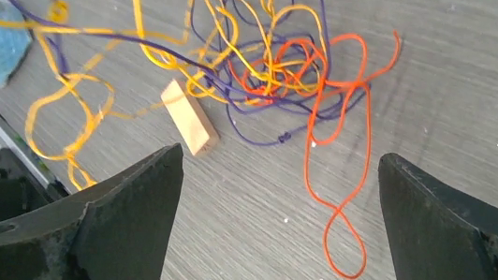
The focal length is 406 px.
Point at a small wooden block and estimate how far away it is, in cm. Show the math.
Location: (189, 118)
Edges: (175, 123), (202, 108)
Size in pixels = sqrt((202 - 175)**2 + (123 - 108)**2) = 31 px
True size ~ 2.8 cm
Depth = focal length * true size / size in pixels = 406 * 2.8 / 31 = 36.7 cm
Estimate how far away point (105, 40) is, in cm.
47.5
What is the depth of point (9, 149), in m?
0.56
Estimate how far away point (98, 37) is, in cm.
48.3
